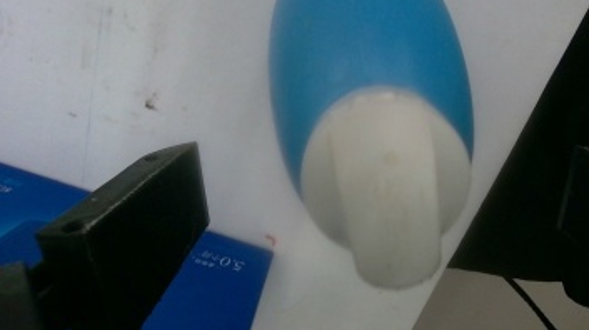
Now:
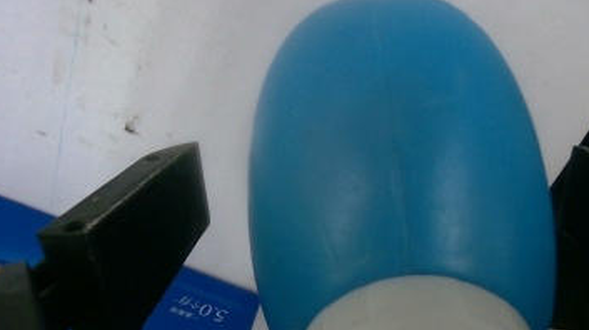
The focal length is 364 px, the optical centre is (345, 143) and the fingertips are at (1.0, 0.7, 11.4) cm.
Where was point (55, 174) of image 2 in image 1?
[85, 151]
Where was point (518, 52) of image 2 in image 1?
[480, 15]
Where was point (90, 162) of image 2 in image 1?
[116, 138]
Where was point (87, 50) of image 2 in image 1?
[110, 37]
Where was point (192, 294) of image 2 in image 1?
[212, 249]
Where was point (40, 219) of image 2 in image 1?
[74, 194]
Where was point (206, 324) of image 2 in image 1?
[226, 272]
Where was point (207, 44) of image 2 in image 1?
[214, 25]
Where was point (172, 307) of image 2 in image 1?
[196, 259]
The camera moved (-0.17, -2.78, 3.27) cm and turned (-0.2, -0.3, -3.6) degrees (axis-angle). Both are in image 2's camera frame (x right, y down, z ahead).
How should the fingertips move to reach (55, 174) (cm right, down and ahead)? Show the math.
Same point in image 1: (85, 151)
Lens distortion: small
With the camera's turn undone = (85, 151) rotated by (0.2, 0.3, 3.6) degrees = (88, 133)
Parallax in y = 133 - 174 = -41 px
Pixels from centre = 133 - 143 = -10 px
Depth = (focal length · move down - pixels from centre · move ahead) / parallax = (364 · (-2.78) - (-10) · 3.27) / (-41) = (-1011.92 - (-32.7)) / (-41) = -979.22 / (-41) = 23.9 cm
Right of the camera ≈ -19.3 cm
Down from the camera ≈ 2.0 cm
From the fingertips = (right, down, depth) - fingertips = (-19.3, 2.0, 23.9) - (1.0, 0.7, 11.4) = (-20.3, 1.3, 12.5) cm
Between the fingers? no
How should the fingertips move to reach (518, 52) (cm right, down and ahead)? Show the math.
Same point in image 1: (480, 15)
Lens distortion: small
With the camera's turn undone = (480, 15) rotated by (0.2, 0.3, 3.6) degrees = (490, 22)
Parallax in y = 22 - 52 = -30 px
Pixels from centre = 22 - 143 = -121 px
Depth = (focal length · move down - pixels from centre · move ahead) / parallax = (364 · (-2.78) - (-121) · 3.27) / (-30) = (-1011.92 - (-395.67)) / (-30) = -616.25 / (-30) = 20.5 cm
Right of the camera = (x - centre x) · depth / focal length = (518 - 345) · 20.5 / 364 = 9.7 cm
Down from the camera = (y - centre y) · depth / focal length = (52 - 143) · 20.5 / 364 = -5.1 cm
From the fingertips = (right, down, depth) - fingertips = (9.7, -5.1, 20.5) - (1.0, 0.7, 11.4) = (8.7, -5.8, 9.1) cm
Between the fingers? no
